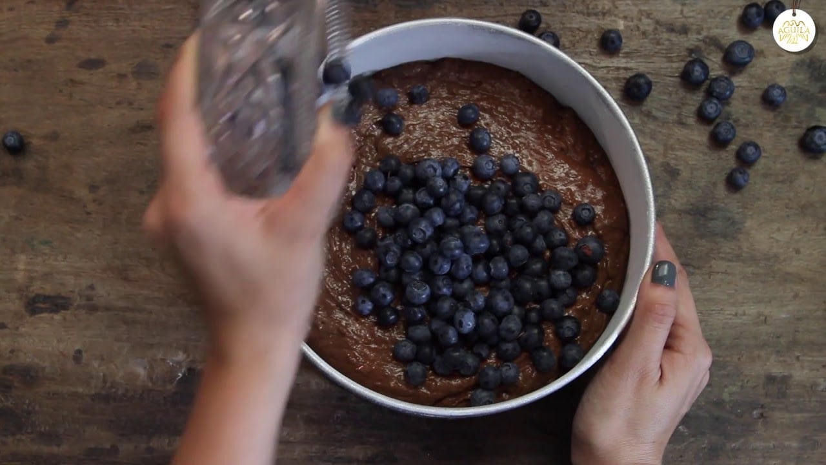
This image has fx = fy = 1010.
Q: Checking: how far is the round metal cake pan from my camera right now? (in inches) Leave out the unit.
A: 24.9
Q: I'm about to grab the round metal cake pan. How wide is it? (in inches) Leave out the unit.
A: 9.3
